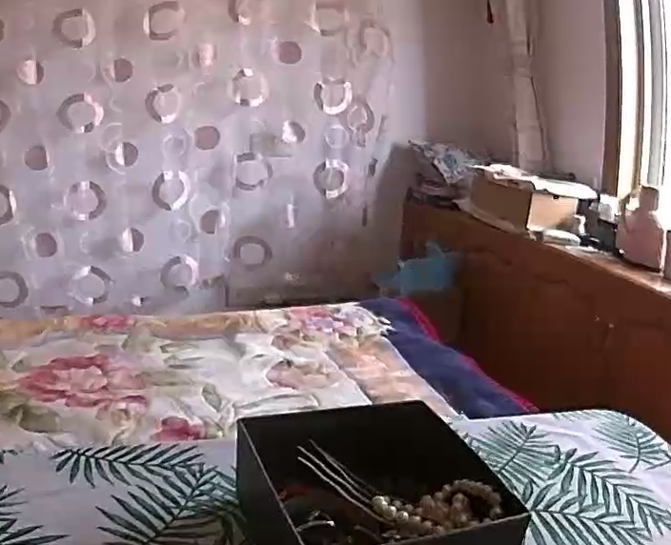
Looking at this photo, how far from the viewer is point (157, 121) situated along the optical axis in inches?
78.97

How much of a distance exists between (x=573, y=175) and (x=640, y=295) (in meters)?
0.83

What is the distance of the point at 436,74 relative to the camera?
241.0 centimetres

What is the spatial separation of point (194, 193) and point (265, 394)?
119.6 cm

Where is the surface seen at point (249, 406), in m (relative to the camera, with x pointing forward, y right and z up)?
(1.053, -0.158, -0.246)

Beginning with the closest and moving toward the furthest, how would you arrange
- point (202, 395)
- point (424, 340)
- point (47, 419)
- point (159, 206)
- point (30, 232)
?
point (47, 419) → point (202, 395) → point (424, 340) → point (30, 232) → point (159, 206)

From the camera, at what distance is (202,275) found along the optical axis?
220.3 cm

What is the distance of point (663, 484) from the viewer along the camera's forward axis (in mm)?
415

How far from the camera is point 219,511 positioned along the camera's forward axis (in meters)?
0.33

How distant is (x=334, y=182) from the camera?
2303 millimetres

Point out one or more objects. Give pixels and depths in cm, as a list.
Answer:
- cluttered wooden counter [655,333]: 137.6 cm
- floral quilt [121,374]: 114.9 cm

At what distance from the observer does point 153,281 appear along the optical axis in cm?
212.8

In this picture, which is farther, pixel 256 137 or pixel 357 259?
pixel 357 259

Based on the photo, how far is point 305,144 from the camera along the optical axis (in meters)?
2.23

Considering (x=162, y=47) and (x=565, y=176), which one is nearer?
(x=162, y=47)

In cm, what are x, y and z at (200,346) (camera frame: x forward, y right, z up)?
(132.7, -31.2, -17.0)

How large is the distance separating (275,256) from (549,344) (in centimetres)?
108.2

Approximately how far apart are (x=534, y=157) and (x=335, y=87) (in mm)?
802
